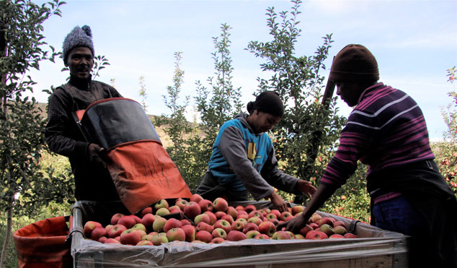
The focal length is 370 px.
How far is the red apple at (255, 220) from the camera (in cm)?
239.5
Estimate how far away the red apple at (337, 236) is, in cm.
204.7
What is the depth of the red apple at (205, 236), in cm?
210.2
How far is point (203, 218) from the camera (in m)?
2.346
